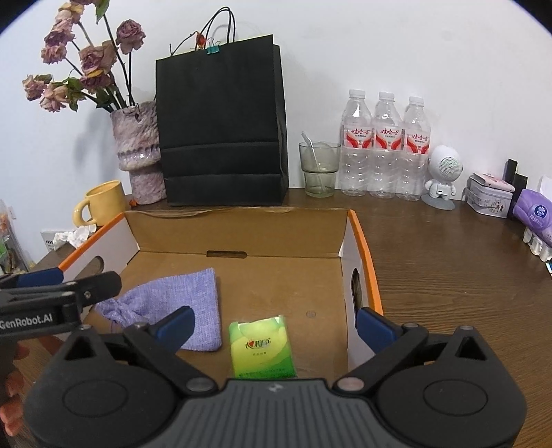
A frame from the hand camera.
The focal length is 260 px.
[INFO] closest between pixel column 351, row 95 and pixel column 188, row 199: pixel column 351, row 95
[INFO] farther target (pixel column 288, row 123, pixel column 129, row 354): pixel column 288, row 123
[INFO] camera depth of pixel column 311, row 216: 31 cm
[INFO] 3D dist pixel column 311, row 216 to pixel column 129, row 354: 27 cm
